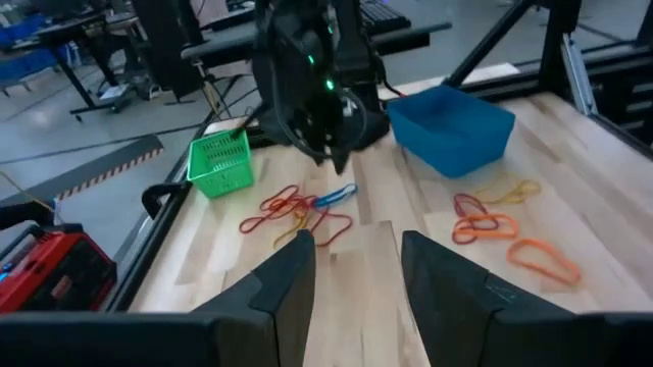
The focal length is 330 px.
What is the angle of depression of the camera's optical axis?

37°

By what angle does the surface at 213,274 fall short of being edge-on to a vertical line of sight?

90°

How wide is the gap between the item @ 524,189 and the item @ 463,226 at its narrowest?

0.023 meters

